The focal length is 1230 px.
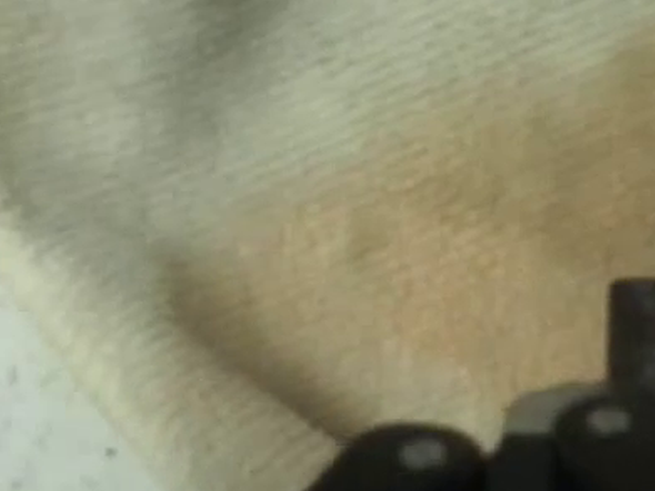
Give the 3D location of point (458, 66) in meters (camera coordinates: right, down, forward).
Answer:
(0.018, -0.025, 0.172)

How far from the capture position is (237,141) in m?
0.180

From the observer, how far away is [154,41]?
0.586 ft

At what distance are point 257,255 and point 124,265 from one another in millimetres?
17

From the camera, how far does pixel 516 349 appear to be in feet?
0.562

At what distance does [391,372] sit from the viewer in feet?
0.575

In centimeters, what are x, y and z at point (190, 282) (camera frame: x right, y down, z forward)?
(-1.8, 0.5, 18.0)

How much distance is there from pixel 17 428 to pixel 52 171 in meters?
0.040

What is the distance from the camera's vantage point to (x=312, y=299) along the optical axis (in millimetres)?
177

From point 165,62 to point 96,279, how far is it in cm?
3.1

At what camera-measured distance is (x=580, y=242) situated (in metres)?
0.170

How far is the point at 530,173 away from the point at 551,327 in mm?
22

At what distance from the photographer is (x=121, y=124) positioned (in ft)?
0.593

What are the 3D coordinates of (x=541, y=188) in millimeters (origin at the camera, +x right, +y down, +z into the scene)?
(30, -8, 171)

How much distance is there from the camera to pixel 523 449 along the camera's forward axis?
0.128 metres

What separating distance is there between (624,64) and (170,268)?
2.72 inches

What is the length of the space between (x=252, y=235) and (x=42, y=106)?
33 mm

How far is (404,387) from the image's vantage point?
175 millimetres
